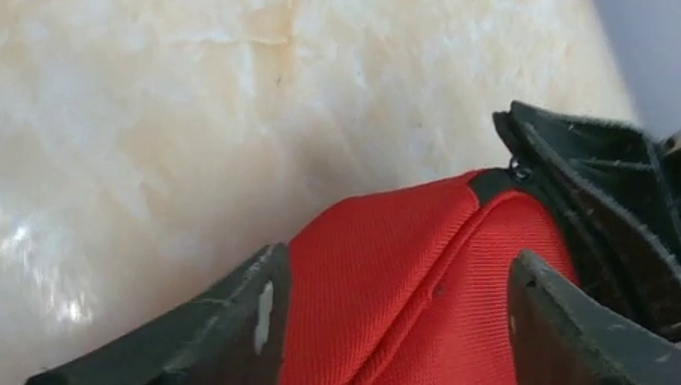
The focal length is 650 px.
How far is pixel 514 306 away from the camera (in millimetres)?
135

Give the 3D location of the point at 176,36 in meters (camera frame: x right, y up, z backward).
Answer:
(-0.066, 0.063, -0.266)

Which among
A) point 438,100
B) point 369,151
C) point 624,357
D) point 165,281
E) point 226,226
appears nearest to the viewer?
point 624,357

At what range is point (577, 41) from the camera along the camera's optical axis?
2.217ft

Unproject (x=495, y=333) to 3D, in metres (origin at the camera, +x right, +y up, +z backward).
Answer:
(0.056, -0.051, -0.230)

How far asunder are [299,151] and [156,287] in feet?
0.330

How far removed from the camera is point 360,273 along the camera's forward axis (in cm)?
21.2

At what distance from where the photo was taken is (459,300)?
0.219 meters

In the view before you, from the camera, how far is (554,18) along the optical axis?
63.1cm

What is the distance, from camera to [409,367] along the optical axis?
0.193 m

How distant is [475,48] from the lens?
0.479 metres

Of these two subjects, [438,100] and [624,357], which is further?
[438,100]

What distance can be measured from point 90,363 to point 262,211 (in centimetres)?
19.9

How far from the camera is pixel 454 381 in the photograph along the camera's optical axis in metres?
0.205

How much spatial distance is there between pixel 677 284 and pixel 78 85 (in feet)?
0.822

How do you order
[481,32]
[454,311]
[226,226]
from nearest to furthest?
[454,311], [226,226], [481,32]

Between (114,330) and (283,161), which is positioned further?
(283,161)

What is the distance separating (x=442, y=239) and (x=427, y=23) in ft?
0.796

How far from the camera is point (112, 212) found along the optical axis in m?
0.230

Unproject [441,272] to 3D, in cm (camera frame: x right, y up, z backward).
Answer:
(3.4, -2.7, -21.6)

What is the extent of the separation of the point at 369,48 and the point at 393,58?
2.4 cm

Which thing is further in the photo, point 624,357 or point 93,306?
point 93,306

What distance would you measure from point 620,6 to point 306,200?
665 mm
